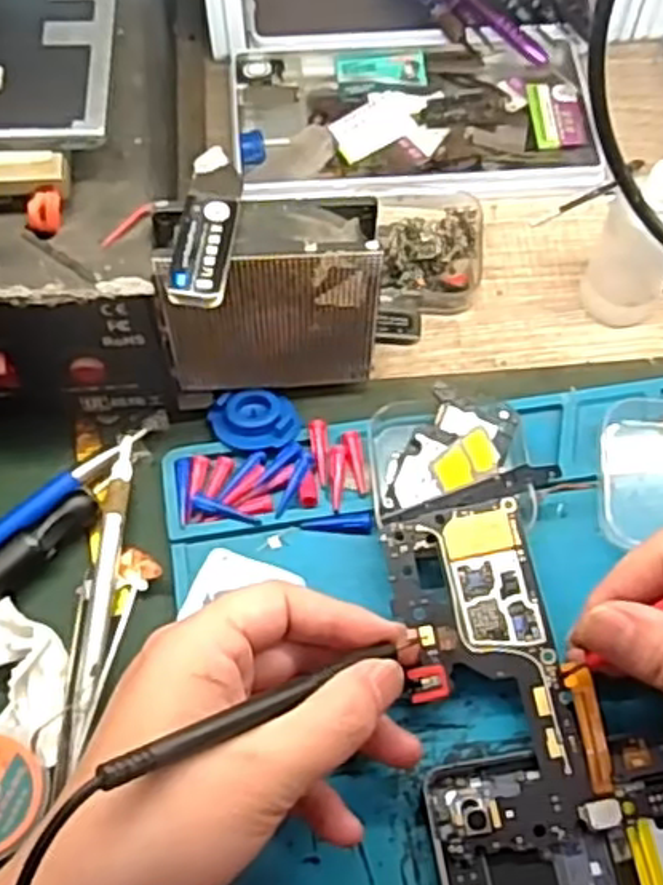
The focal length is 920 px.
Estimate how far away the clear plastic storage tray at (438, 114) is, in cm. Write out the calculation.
Opposite edges: (236, 114), (584, 114)
True span: about 17.3 cm
Apparent span = 584 - 236 = 348 px
Depth = focal length * true span / apparent span = 920 * 17.3 / 348 = 45.7 cm
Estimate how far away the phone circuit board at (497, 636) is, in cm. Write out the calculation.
Opposite edges: (435, 500), (562, 820)
True span: about 12.4 cm
Apparent span = sqrt((562 - 435)^2 + (820 - 500)^2) = 344 px
Depth = focal length * true span / apparent span = 920 * 12.4 / 344 = 33.2 cm
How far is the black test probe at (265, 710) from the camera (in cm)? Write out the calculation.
Opposite edges: (92, 785), (397, 649)
True span: about 10.4 cm
Apparent span = sqrt((397 - 92)^2 + (785 - 649)^2) = 334 px
Depth = focal length * true span / apparent span = 920 * 10.4 / 334 = 28.6 cm
